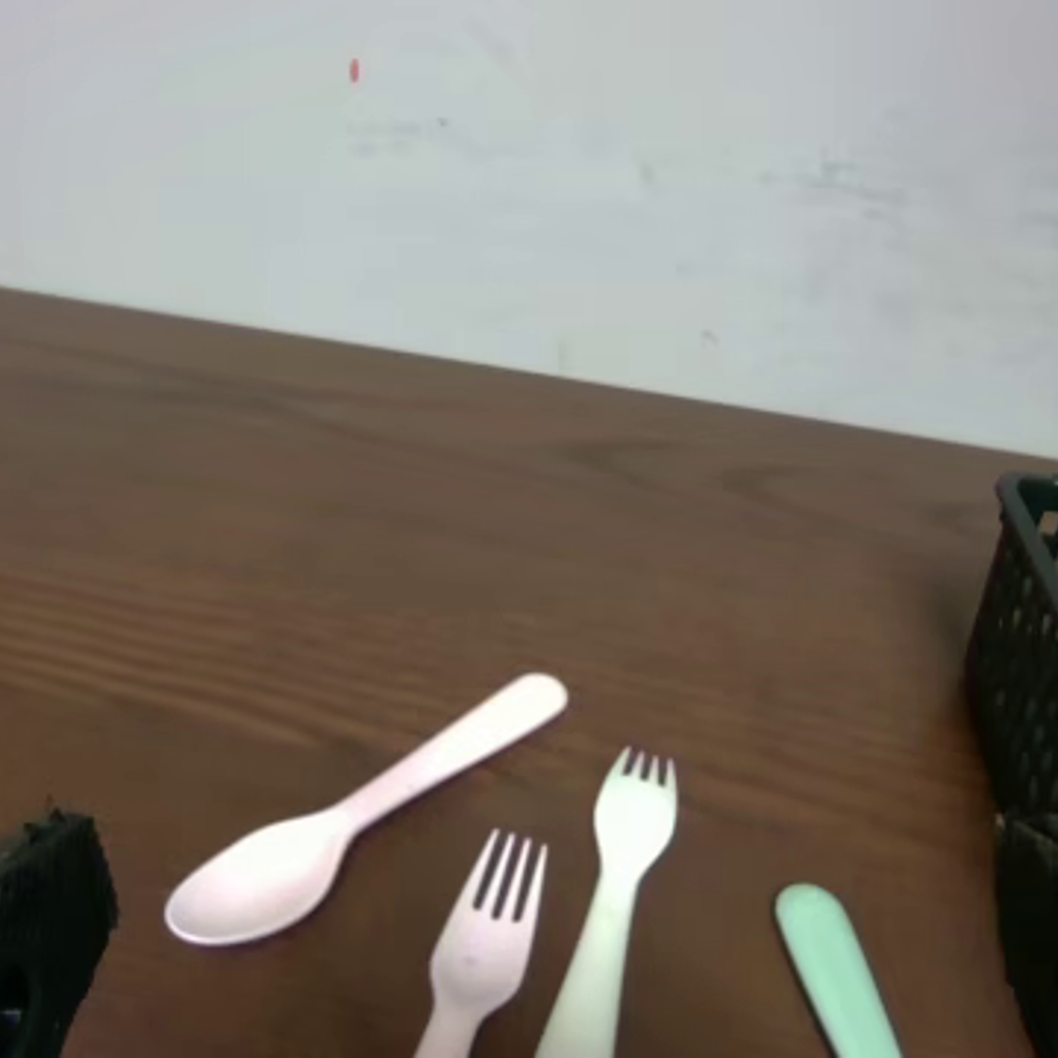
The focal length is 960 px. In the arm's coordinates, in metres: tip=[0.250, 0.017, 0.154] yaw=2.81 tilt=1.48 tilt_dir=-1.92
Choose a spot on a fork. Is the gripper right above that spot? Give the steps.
Fork: at (480, 959)
Going straight down, the gripper lands: below the image
Error right in the image ≈ 0.005 m
Error up in the image ≈ 0.100 m
Image right, in the arm's axes = (cos(yaw), sin(yaw)) = (cos(2.81), sin(2.81)) = (-0.946, 0.326)
Image up, in the arm's axes = (-sin(yaw), cos(yaw)) = (-0.326, -0.946)
Move = error right × image right + error up × image up = 0.005 × (-0.946, 0.326) + 0.100 × (-0.326, -0.946) = (-0.037, -0.093) m
Goal = tip + move = (0.250, 0.017) + (-0.037, -0.093) = (0.213, -0.076) m
Length of the move = √((-0.037)² + (-0.093)²) = 0.100 m
Lined up (within 0.02 m)? 0.100 ≥ 0.02, so no
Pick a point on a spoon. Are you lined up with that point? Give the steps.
Spoon: at (257, 886)
Going straight down, the gripper lands: below the image
Error right in the image ≈ -0.061 m
Error up in the image ≈ 0.116 m
Image right, in the arm's axes = (cos(yaw), sin(yaw)) = (cos(2.81), sin(2.81)) = (-0.946, 0.326)
Image up, in the arm's axes = (-sin(yaw), cos(yaw)) = (-0.326, -0.946)
Move = error right × image right + error up × image up = -0.061 × (-0.946, 0.326) + 0.116 × (-0.326, -0.946) = (0.020, -0.130) m
Goal = tip + move = (0.250, 0.017) + (0.020, -0.130) = (0.270, -0.113) m
Length of the move = √(0.020² + (-0.130)²) = 0.132 m
Lined up (within 0.02 m)? 0.132 ≥ 0.02, so no
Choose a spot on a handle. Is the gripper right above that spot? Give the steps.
Handle: at (530, 700)
Going straight down, the gripper lands: below the image
Error right in the image ≈ 0.017 m
Error up in the image ≈ 0.205 m
Image right, in the arm's axes = (cos(yaw), sin(yaw)) = (cos(2.81), sin(2.81)) = (-0.946, 0.326)
Image up, in the arm's axes = (-sin(yaw), cos(yaw)) = (-0.326, -0.946)
Move = error right × image right + error up × image up = 0.017 × (-0.946, 0.326) + 0.205 × (-0.326, -0.946) = (-0.083, -0.188) m
Goal = tip + move = (0.250, 0.017) + (-0.083, -0.188) = (0.167, -0.171) m
Length of the move = √((-0.083)² + (-0.188)²) = 0.206 m
Lined up (within 0.02 m)? 0.206 ≥ 0.02, so no
